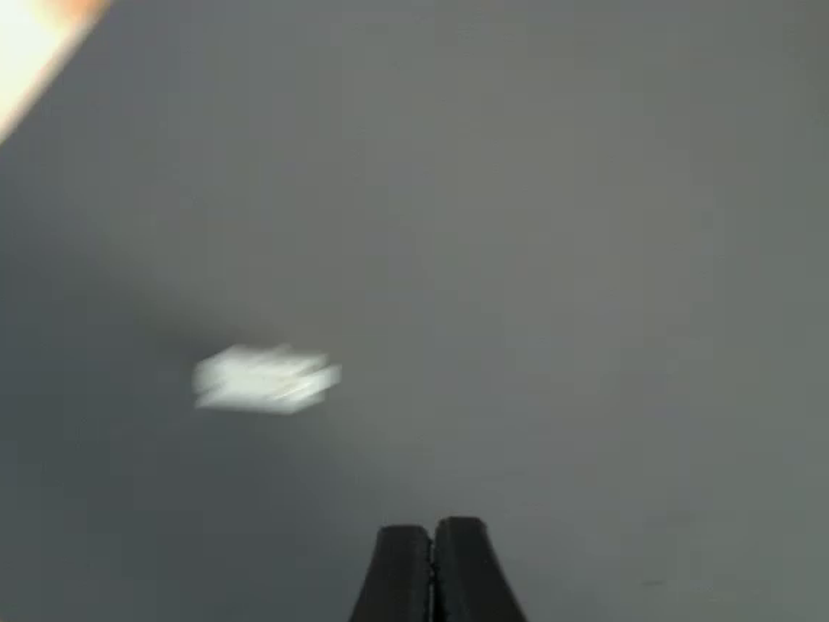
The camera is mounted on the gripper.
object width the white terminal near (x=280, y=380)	2cm
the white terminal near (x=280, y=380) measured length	4cm
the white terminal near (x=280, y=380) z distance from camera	24cm
